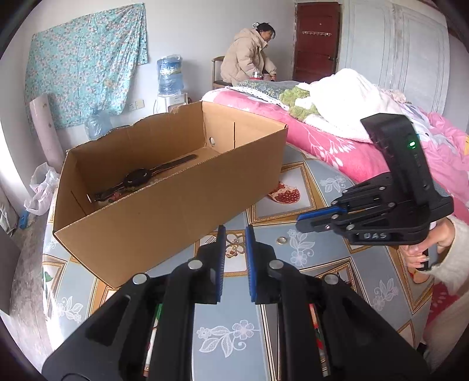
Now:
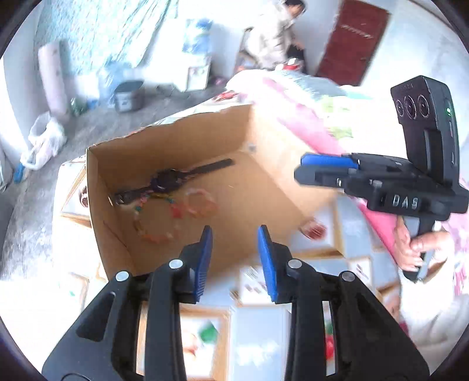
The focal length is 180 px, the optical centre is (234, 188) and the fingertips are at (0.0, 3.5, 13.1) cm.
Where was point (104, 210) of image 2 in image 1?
[83, 205]
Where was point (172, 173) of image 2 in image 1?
[141, 171]
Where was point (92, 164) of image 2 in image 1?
[70, 163]
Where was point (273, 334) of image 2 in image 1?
[246, 313]
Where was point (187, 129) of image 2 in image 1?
[147, 130]
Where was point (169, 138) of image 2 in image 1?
[134, 140]
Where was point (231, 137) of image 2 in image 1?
[190, 134]
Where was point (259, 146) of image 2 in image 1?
[218, 136]
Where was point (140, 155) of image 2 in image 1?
[110, 156]
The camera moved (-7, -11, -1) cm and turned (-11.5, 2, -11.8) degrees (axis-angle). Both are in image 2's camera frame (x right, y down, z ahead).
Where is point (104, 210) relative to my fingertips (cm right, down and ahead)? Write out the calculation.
Same point in image 1: (83, 205)
Lens distortion: too large to triangulate
Depth: about 20.3 cm
Right of the camera: about -18.4 cm
Down from the camera: about 3.1 cm
From the fingertips = (right, down, depth) - fingertips = (-18.4, 3.1, 20.3) - (0.0, 3.5, 13.1) = (-18.4, -0.4, 7.2) cm
Is that point where the fingertips would close? no
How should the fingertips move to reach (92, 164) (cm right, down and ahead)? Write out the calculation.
Same point in image 1: (70, 163)
Lens distortion: too large to triangulate
Depth: about 19.6 cm
Right of the camera: about -20.5 cm
Down from the camera: about -3.4 cm
From the fingertips = (right, down, depth) - fingertips = (-20.5, -3.4, 19.6) - (0.0, 3.5, 13.1) = (-20.5, -6.9, 6.5) cm
Is that point where the fingertips would close? no
